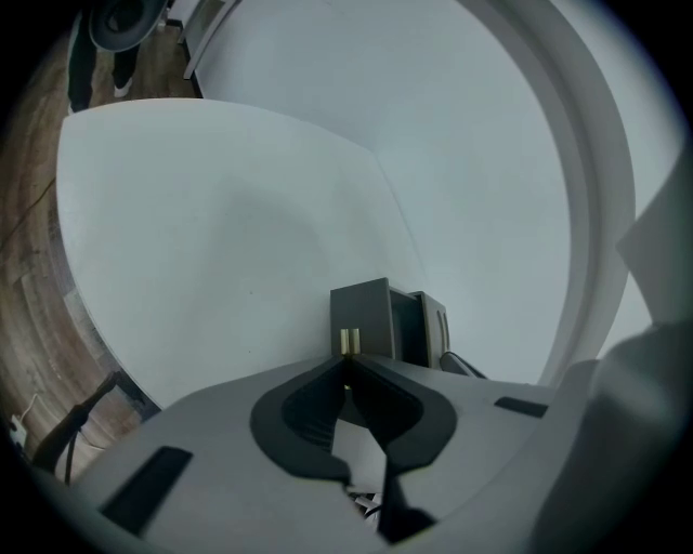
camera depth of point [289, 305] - 137 millimetres
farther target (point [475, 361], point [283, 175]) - point [475, 361]
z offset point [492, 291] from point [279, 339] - 352 millimetres
